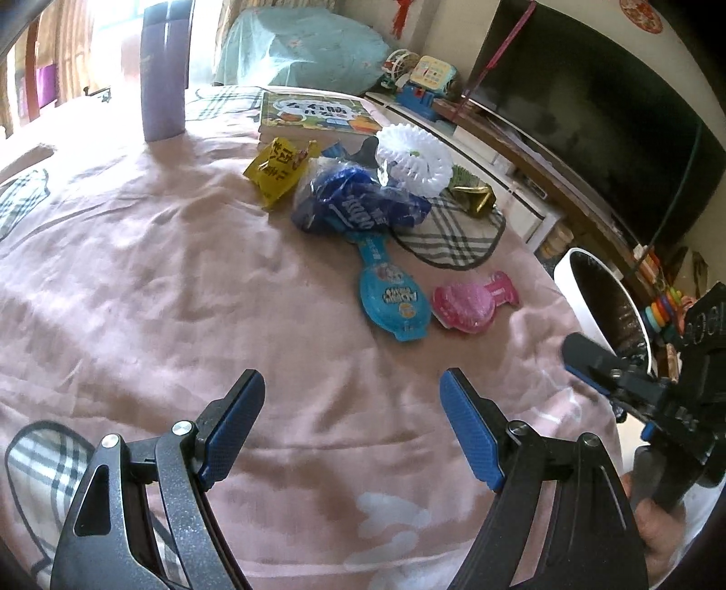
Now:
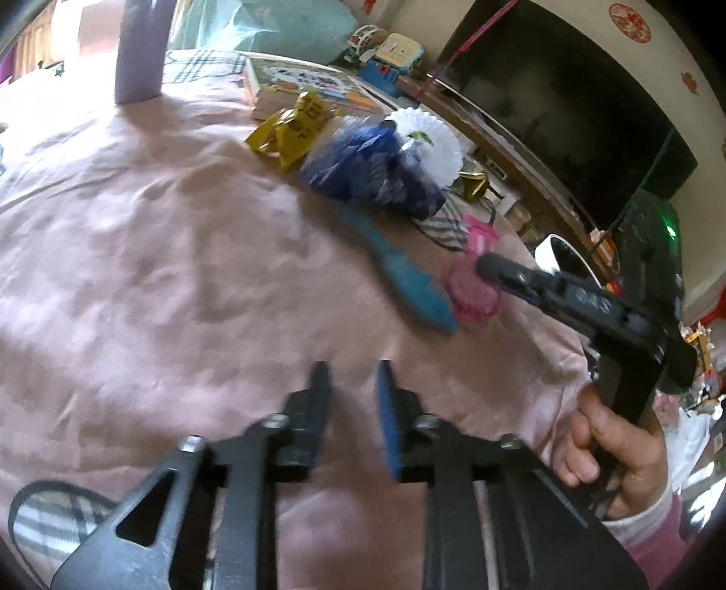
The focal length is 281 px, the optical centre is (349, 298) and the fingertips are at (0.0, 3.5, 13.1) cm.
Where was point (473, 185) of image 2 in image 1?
[477, 200]
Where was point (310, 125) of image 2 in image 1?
[284, 168]
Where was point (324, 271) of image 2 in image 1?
[290, 284]
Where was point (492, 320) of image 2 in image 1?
[477, 336]
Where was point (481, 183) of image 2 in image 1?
[485, 197]
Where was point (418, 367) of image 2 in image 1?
[372, 372]
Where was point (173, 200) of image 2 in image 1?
[175, 225]
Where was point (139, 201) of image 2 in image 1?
[151, 225]
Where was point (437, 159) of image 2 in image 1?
[430, 173]
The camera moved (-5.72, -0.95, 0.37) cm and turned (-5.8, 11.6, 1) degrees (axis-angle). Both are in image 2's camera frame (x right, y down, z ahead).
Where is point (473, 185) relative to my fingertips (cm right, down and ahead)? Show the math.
Same point in image 1: (477, 200)
Lens distortion: significant, but it mostly cancels in the depth
Without the rotation = (477, 200) rotated by (5.8, -11.6, -1) degrees = (415, 173)
Parallax in x = 415 - 473 = -58 px
Pixels from centre = 415 - 349 = 66 px
Depth = (focal length * move right - pixels from centre * move ahead) / parallax = (281 * (-5.72) - 66 * 0.37) / (-58) = (-1607.32 - 24.42) / (-58) = -1631.74 / (-58) = 28.1 cm
Right of the camera: about 14.3 cm
Down from the camera: about -13.0 cm
Offset = (right, down, depth) - fingertips = (14.3, -13.0, 28.1) - (0.0, 3.5, 13.1) = (14.3, -16.5, 15.0) cm
Would the fingertips close on that exact spot? no
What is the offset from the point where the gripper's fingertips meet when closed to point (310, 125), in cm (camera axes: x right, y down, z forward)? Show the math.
Same point in image 1: (284, 168)
Lens distortion: significant, but it mostly cancels in the depth
Without the rotation = (284, 168) rotated by (5.8, -11.6, -1) degrees = (211, 122)
Parallax in x = 211 - 310 = -99 px
Pixels from centre = 211 - 349 = -138 px
Depth = (focal length * move right - pixels from centre * move ahead) / parallax = (281 * (-5.72) - (-138) * 0.37) / (-99) = (-1607.32 - (-51.06)) / (-99) = -1556.26 / (-99) = 15.7 cm
Right of the camera: about -2.6 cm
Down from the camera: about -11.2 cm
Offset = (right, down, depth) - fingertips = (-2.6, -11.2, 15.7) - (0.0, 3.5, 13.1) = (-2.6, -14.7, 2.6) cm
Would the fingertips close on that exact spot? no
